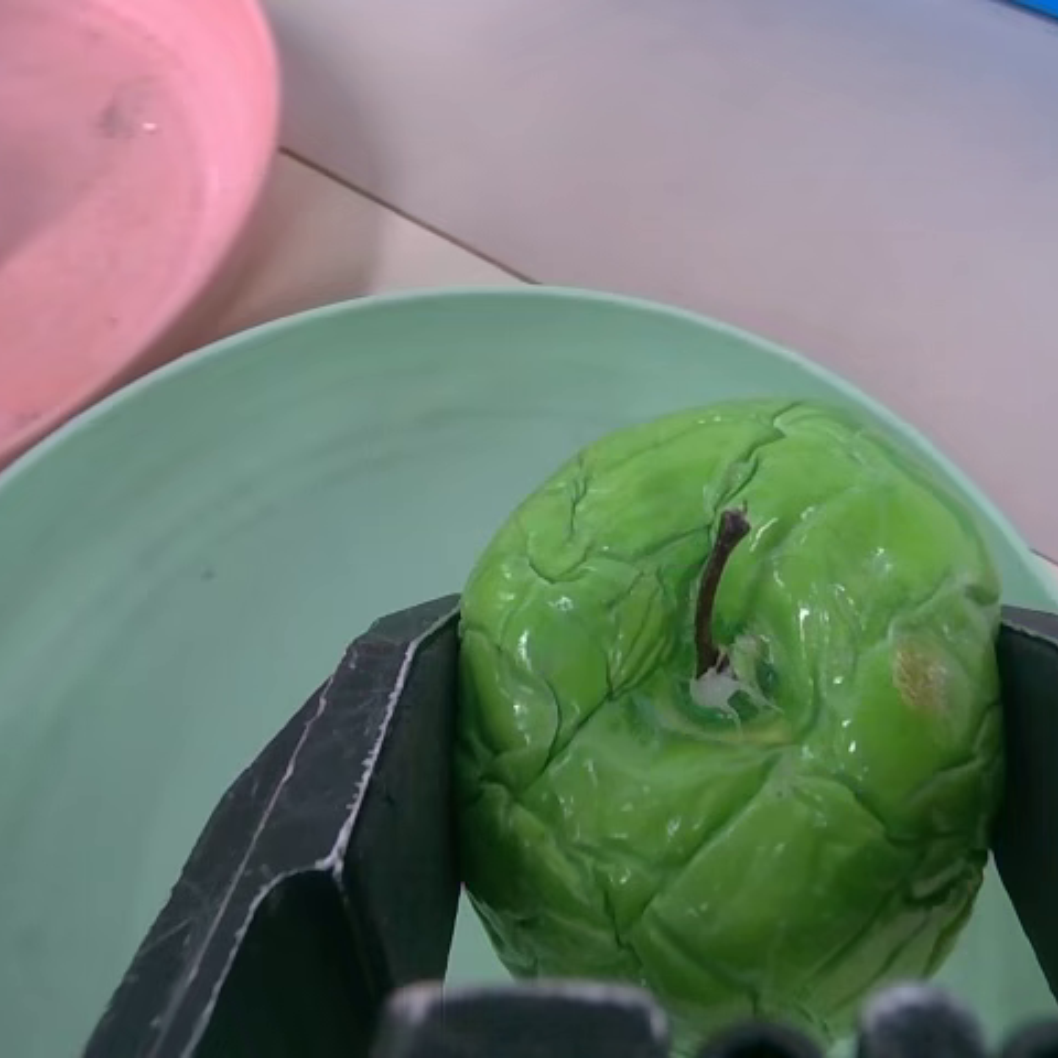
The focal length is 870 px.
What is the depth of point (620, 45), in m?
0.238
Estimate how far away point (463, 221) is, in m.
0.203
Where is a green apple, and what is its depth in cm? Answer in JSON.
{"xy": [730, 743], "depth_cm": 7.5}
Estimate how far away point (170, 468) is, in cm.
14.9
